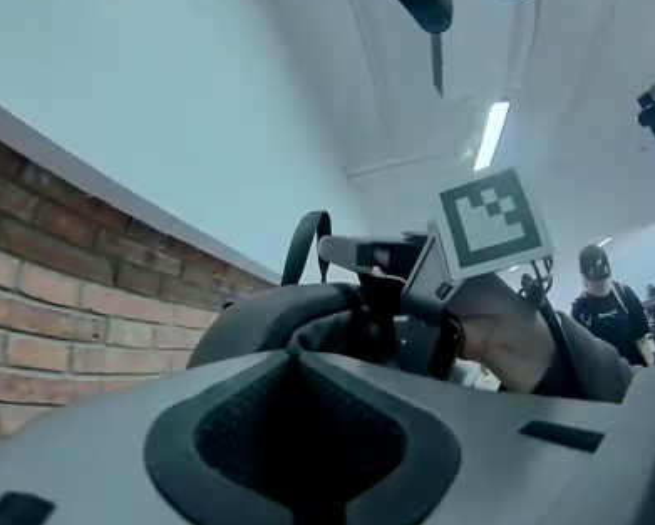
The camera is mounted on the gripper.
viewer distance to point (191, 146) = 47.5 cm
point (489, 39) range from camera = 115.8 cm
shallower of point (474, 346) and point (357, 89) = point (474, 346)
distance camera to point (401, 111) = 200.1 cm
measured depth of point (181, 202) = 44.6 cm
measured depth of point (406, 254) = 19.9 cm
range point (191, 146) to point (406, 254) = 52.0 cm
